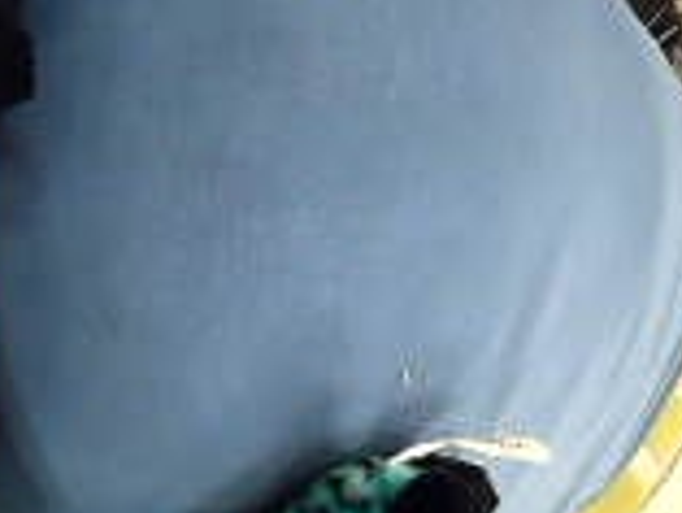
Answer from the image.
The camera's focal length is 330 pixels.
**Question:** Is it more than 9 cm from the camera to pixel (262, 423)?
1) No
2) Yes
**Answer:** 1)

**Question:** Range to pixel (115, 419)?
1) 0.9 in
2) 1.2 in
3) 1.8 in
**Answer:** 3)

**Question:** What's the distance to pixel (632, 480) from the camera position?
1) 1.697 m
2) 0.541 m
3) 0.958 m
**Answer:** 2)

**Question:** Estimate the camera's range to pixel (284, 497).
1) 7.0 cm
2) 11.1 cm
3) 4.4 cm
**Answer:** 1)

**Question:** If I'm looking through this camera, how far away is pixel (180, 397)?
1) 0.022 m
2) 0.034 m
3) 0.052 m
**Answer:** 3)

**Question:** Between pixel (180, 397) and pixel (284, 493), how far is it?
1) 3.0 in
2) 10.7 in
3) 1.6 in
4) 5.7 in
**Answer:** 3)

